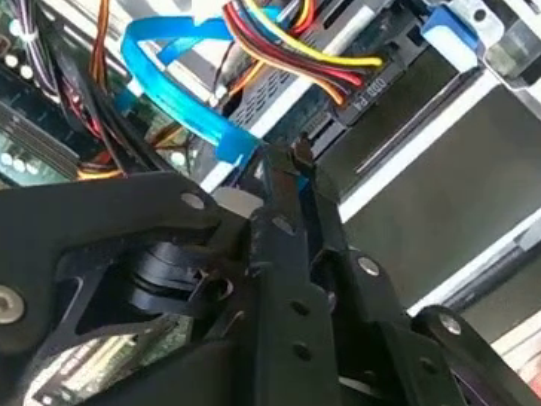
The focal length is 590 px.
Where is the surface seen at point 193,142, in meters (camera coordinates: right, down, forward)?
(-0.036, -0.029, 0.281)

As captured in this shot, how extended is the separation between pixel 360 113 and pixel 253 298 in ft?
0.311

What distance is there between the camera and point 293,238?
0.117 meters

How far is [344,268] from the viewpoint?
123mm

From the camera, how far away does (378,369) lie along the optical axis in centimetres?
9.5

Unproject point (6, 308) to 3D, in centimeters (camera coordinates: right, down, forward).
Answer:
(-3.2, 1.3, 6.9)

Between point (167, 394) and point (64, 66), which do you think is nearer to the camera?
point (167, 394)

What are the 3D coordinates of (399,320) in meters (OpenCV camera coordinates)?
(0.024, 0.022, 0.112)

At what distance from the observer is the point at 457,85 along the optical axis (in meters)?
0.176

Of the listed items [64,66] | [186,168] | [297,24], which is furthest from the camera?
[186,168]

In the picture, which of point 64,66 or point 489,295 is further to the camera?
point 64,66

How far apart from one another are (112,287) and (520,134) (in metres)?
0.186

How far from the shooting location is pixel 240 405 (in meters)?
0.072

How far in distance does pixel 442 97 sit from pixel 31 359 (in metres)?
0.144

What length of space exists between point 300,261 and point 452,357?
33mm

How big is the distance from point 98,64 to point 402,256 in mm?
164

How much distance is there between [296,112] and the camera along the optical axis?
0.616ft

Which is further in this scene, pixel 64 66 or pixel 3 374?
pixel 64 66

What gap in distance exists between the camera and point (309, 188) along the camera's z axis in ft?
0.487

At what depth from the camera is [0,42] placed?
30.0 centimetres

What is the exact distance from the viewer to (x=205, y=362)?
0.260ft

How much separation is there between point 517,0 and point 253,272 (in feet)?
0.334

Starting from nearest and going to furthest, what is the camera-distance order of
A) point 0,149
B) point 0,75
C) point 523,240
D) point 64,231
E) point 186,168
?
1. point 64,231
2. point 523,240
3. point 186,168
4. point 0,75
5. point 0,149
